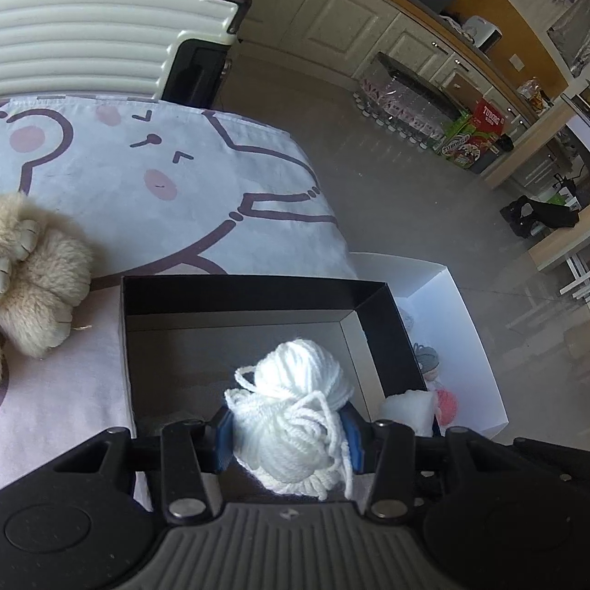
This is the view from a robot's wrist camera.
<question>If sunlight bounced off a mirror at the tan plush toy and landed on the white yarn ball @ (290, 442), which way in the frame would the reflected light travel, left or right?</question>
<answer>right</answer>
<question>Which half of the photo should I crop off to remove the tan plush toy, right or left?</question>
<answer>left</answer>
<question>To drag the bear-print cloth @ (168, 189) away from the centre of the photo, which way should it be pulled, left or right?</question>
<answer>left</answer>
